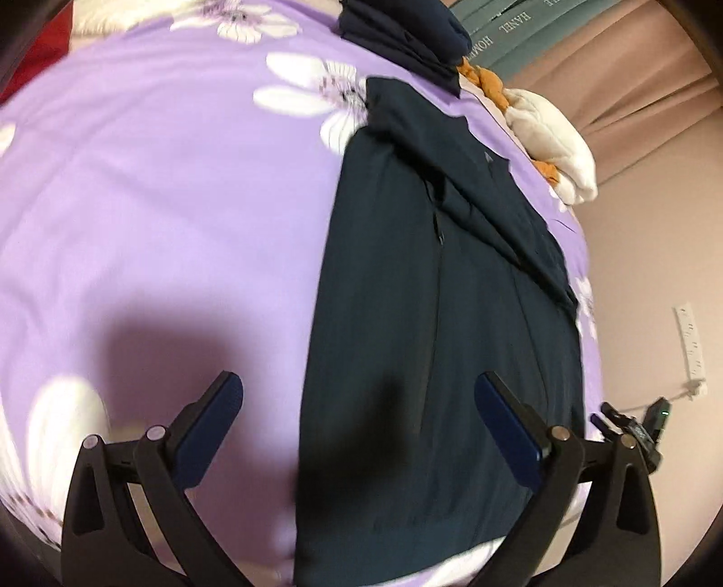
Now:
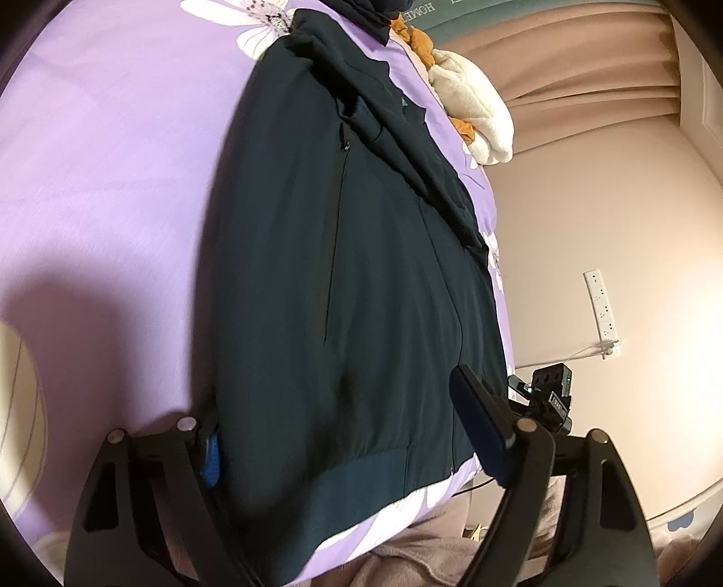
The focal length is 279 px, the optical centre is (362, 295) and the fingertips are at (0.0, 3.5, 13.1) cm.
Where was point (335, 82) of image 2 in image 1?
[421, 165]
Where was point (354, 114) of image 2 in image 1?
[444, 199]
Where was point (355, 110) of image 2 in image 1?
[445, 194]
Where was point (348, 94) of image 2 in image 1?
[435, 175]
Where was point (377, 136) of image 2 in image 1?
[468, 216]
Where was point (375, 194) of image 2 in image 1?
[470, 281]
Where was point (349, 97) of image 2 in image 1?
[437, 179]
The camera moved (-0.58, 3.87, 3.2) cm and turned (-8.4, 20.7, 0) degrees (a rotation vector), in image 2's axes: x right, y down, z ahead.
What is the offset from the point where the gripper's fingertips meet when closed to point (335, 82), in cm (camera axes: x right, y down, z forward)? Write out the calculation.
Match in image 1: (421, 165)
Lens distortion: too large to triangulate
Estimated depth ~ 21.7 cm
Right of the camera ~ -2.7 cm
Down from the camera ~ -21.3 cm
Offset = (right, down, depth) - fingertips = (-2.7, -21.3, 21.7) - (0.0, 3.5, 13.1) = (-2.7, -24.8, 8.6) cm
Would closing now pinch that exact spot? no
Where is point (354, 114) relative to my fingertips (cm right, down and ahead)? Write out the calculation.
Match in image 1: (444, 199)
Lens distortion: too large to triangulate
Estimated depth ~ 22.3 cm
Right of the camera ~ -0.8 cm
Down from the camera ~ -17.1 cm
Offset = (right, down, depth) - fingertips = (-0.8, -17.1, 22.3) - (0.0, 3.5, 13.1) = (-0.8, -20.6, 9.2) cm
Would closing now pinch that exact spot? no
